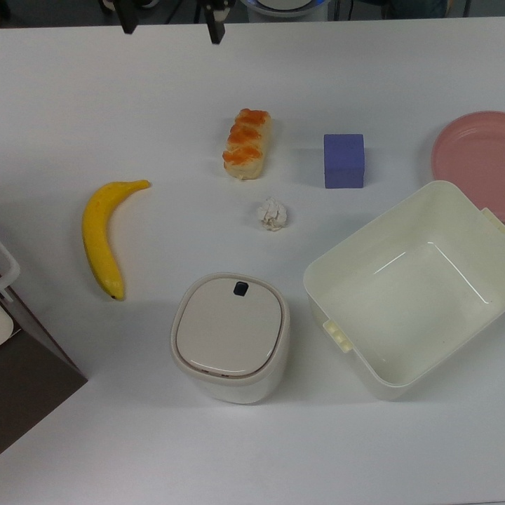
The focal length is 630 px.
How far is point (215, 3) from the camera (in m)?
0.573
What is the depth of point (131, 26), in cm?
62.4
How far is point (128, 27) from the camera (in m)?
0.619
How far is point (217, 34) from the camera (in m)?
0.602
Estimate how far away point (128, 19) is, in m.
0.616
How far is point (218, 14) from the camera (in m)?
0.582
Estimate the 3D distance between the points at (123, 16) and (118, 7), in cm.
1.2
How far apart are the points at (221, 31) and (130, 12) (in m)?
0.099
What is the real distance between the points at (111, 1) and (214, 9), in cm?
10.6
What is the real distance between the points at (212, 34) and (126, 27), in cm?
8.9
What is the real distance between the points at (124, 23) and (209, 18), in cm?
9.3
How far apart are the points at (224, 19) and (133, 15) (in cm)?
9.9
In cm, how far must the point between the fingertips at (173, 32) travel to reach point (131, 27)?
4.3
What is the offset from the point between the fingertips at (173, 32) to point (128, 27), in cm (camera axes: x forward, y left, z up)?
-0.3, 4.4, 0.4
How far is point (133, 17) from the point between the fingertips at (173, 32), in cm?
4.4
